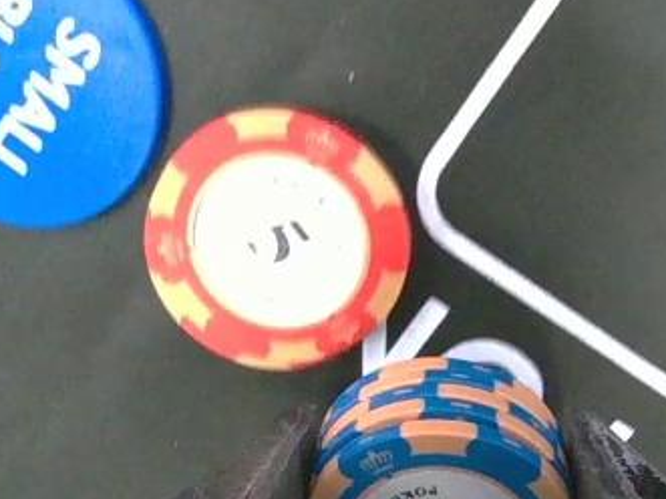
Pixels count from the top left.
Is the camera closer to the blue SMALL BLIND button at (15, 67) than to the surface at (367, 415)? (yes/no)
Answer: no
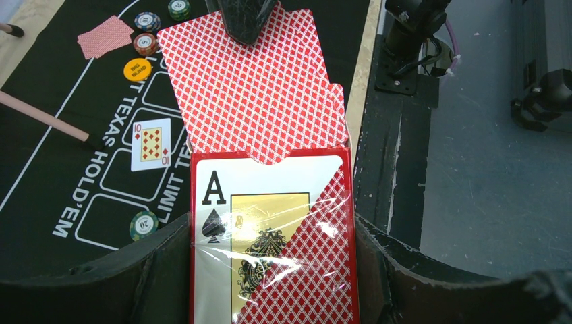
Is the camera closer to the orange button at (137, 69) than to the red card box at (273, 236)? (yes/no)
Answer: no
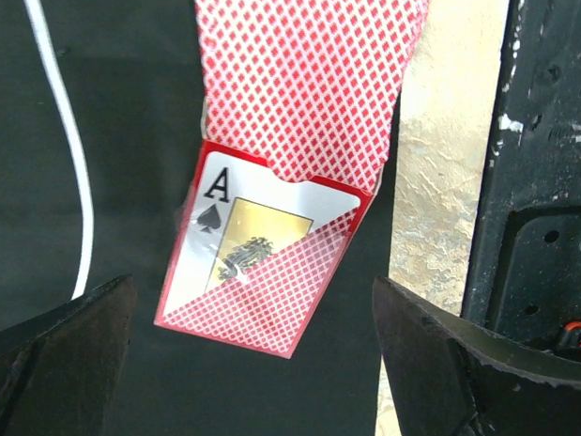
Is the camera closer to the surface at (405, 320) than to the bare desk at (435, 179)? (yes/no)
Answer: yes
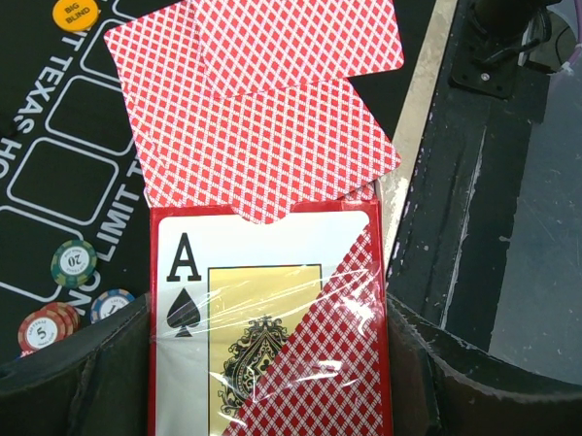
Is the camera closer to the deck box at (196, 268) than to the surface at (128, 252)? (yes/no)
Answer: yes
